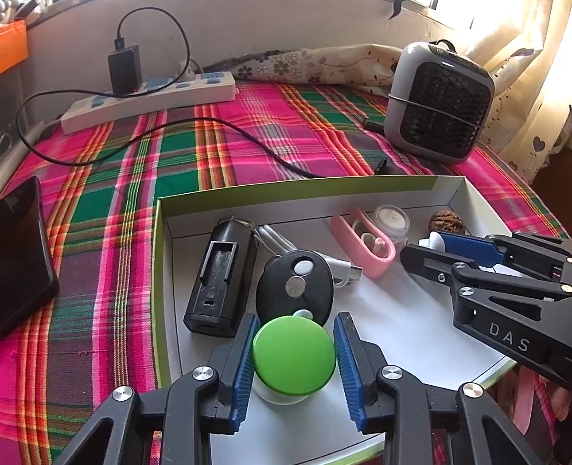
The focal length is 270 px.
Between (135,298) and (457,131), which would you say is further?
(457,131)

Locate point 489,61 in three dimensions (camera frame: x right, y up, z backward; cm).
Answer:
(41.6, 37.1, -36.6)

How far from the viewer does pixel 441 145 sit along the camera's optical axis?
10.34 inches

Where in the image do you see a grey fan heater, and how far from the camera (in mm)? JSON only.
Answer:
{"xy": [440, 101], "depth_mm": 231}

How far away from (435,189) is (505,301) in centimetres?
13.8

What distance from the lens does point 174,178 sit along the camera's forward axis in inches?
8.24

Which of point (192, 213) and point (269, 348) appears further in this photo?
point (192, 213)

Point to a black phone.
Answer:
(17, 256)

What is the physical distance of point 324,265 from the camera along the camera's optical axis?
0.134 meters

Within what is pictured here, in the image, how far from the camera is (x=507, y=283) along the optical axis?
9.3 centimetres

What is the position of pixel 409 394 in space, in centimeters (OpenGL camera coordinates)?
(3.5, -4.6, -6.2)

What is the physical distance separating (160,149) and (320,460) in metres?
0.276

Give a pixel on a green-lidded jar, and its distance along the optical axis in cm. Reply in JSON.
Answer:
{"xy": [294, 356], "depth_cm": 9.5}

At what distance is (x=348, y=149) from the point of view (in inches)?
10.69

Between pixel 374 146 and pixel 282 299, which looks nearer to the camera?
pixel 282 299

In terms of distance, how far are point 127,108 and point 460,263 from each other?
1.273ft

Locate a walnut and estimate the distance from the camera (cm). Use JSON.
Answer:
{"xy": [446, 221], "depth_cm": 17.8}

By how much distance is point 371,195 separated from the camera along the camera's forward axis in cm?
18.8

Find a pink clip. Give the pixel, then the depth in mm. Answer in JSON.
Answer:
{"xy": [362, 241], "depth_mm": 163}

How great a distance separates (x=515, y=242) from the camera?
0.423ft

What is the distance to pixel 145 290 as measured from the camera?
142mm

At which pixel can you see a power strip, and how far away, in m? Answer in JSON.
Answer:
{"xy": [149, 101], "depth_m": 0.296}
